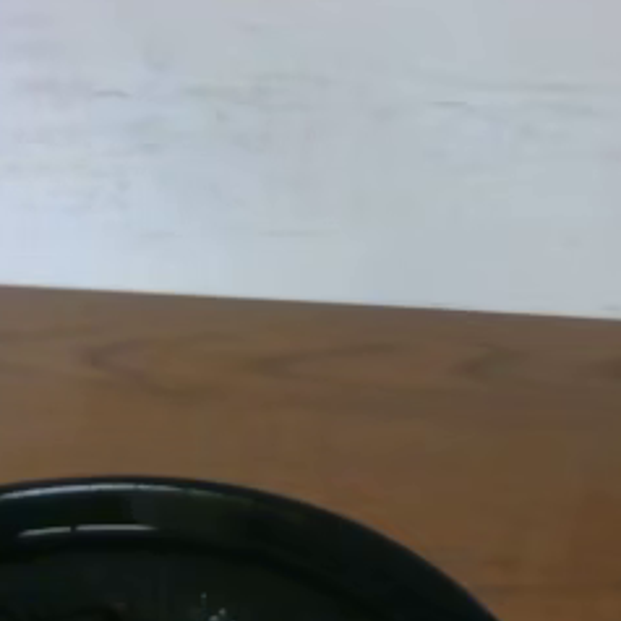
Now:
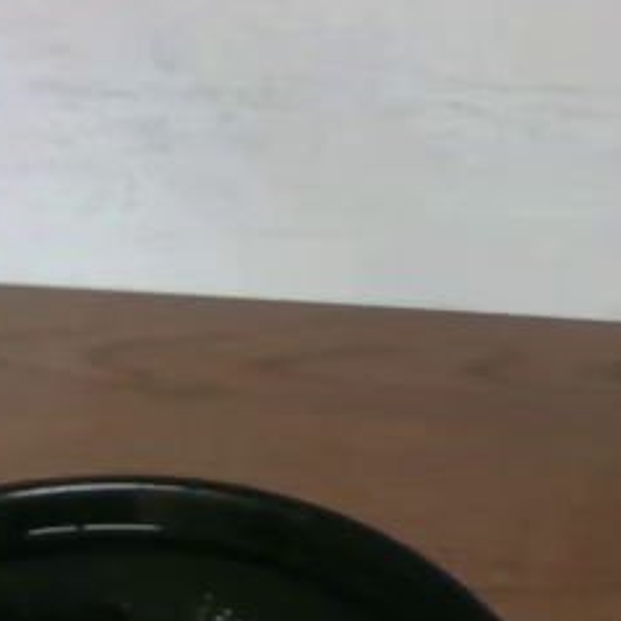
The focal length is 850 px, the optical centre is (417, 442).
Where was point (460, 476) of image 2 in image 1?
[455, 475]
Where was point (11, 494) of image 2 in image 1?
[5, 495]
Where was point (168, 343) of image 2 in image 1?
[162, 343]
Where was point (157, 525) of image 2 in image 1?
[152, 526]
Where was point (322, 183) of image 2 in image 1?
[316, 183]
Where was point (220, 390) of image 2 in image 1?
[215, 390]
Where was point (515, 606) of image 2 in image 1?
[510, 605]
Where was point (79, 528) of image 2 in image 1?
[73, 529]
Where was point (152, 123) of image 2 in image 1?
[145, 123]
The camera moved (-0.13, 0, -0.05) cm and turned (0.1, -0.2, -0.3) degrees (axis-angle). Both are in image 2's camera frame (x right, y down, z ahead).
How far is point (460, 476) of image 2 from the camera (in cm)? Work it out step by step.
Same point in image 1: (455, 475)
Lens distortion: small
Corrected for the turn = (455, 475) rotated by (-0.1, 0.2, 0.3) degrees = (458, 477)
Disparity in x = 458 - 460 = -2 px, too small to triangulate
Estimated depth ~ 43.4 cm
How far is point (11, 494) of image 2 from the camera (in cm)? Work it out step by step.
Same point in image 1: (5, 495)
Lens distortion: small
Corrected for the turn = (5, 495) rotated by (-0.1, 0.2, 0.3) degrees = (8, 494)
Disparity in x = 8 - 11 = -3 px, too small to triangulate
Estimated depth ~ 36.6 cm
